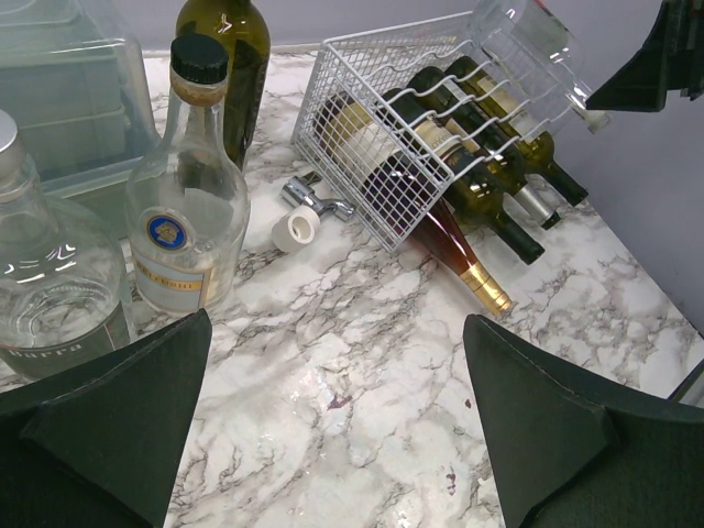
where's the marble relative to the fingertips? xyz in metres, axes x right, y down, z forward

(-0.012, 0.124, 0.258)

